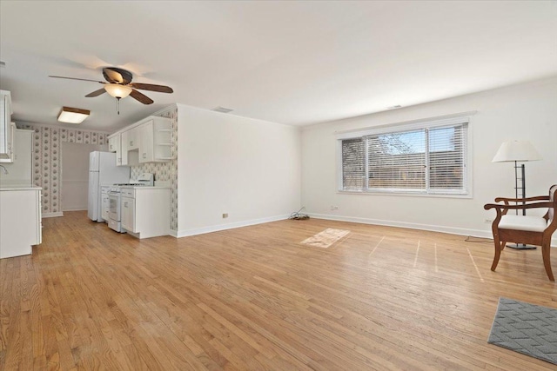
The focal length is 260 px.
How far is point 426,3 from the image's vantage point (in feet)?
6.87

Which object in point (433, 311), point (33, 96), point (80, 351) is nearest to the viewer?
point (80, 351)

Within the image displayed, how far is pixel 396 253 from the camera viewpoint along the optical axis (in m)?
3.57

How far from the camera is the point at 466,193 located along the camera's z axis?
14.8 ft

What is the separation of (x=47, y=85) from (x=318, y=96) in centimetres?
411

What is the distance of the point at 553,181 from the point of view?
376 centimetres

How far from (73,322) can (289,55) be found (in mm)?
3123

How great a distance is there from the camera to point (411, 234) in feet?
15.4

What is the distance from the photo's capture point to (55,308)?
2102 mm

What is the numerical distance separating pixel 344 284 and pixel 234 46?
267 centimetres

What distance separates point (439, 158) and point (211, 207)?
4.48 metres

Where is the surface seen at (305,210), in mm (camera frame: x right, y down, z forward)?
(752, 692, 7117)

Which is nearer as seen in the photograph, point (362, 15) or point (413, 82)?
point (362, 15)

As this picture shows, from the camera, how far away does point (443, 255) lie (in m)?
3.45

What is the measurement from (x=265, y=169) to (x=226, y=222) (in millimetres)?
1619

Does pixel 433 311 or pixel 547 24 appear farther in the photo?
pixel 547 24

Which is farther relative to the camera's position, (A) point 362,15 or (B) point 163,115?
(B) point 163,115

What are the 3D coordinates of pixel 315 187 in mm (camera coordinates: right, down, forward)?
(981, 46, 6879)

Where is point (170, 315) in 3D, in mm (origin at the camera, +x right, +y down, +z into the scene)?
(-821, 990, 1967)

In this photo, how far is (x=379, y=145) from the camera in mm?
5711

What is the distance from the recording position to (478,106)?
4367 millimetres

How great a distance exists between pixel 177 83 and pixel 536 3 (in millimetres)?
3928

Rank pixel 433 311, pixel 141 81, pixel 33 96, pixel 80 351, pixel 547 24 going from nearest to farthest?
pixel 80 351, pixel 433 311, pixel 547 24, pixel 141 81, pixel 33 96
